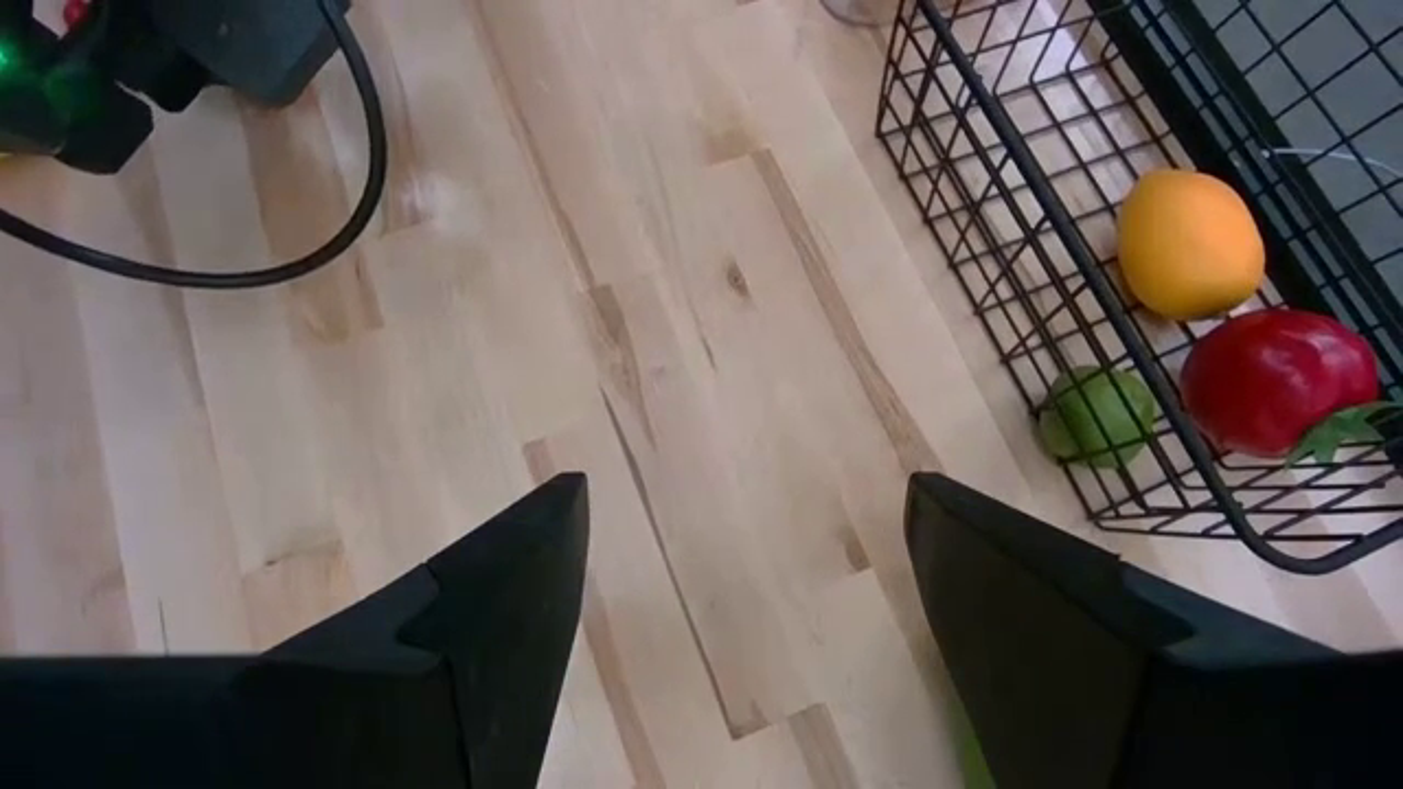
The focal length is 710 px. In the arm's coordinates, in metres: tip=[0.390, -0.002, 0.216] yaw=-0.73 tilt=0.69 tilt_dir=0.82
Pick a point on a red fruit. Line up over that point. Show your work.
Red fruit: at (1283, 378)
Where the gripper would land: (711, 592)
Gap right in the picture ≈ 0.243 m
Gap up in the picture ≈ 0.085 m
Picture right, in the arm's axes = (cos(yaw), sin(yaw)) = (cos(-0.73), sin(-0.73)) = (0.745, -0.667)
Picture up, in the arm's axes = (-sin(yaw), cos(yaw)) = (0.667, 0.745)
Move = gap right × picture right + gap up × picture up = 0.243 × (0.745, -0.667) + 0.085 × (0.667, 0.745) = (0.238, -0.099) m
New position = tip + move = (0.390, -0.002) + (0.238, -0.099) = (0.628, -0.101) m
Distance to move = √(0.238² + (-0.099)²) = 0.258 m
Lined up before moving (within 0.02 m)? 0.258 ≥ 0.02, so no
